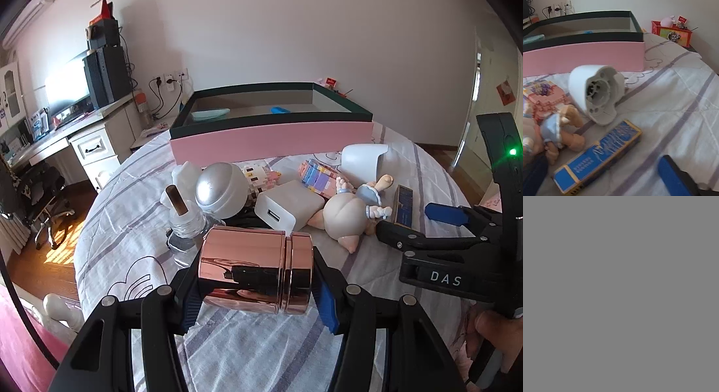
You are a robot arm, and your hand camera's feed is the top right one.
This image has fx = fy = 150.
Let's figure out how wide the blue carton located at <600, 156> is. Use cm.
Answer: 2.1
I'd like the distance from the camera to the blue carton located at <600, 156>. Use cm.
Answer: 10.6
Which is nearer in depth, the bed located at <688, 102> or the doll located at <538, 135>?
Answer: doll
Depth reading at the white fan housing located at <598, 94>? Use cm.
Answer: 14.2
